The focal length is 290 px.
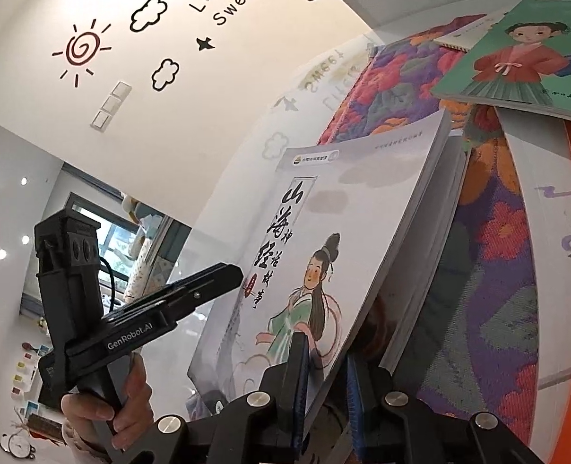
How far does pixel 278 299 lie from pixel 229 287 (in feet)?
0.170

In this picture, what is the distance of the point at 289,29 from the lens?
1.421 m

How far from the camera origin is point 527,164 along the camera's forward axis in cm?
9.6

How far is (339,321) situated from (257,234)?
0.423ft

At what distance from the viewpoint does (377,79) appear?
24.8 cm

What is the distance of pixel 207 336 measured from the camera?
22.5 centimetres

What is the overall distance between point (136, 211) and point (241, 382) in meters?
1.664

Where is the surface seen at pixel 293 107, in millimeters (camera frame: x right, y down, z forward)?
(9, -204, 446)

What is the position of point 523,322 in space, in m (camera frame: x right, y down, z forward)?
(0.087, 0.031, 0.077)

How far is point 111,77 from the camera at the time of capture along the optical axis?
1074 mm

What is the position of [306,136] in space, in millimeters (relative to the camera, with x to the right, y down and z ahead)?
(23, -115, 334)

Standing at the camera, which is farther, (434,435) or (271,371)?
(271,371)

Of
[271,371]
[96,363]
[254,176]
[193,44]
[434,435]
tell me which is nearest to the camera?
[434,435]

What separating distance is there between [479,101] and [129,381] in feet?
0.958

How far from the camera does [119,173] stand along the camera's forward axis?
3.942ft

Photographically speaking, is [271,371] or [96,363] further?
[96,363]

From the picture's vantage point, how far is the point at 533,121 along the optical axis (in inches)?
3.89

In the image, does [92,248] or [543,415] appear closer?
[543,415]

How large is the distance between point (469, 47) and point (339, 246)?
189 mm

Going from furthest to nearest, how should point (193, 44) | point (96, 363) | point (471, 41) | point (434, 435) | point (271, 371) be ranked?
point (193, 44) → point (471, 41) → point (96, 363) → point (271, 371) → point (434, 435)

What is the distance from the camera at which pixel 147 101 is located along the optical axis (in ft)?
3.905

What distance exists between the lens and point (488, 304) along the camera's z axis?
9.2 centimetres

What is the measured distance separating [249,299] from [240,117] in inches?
54.48
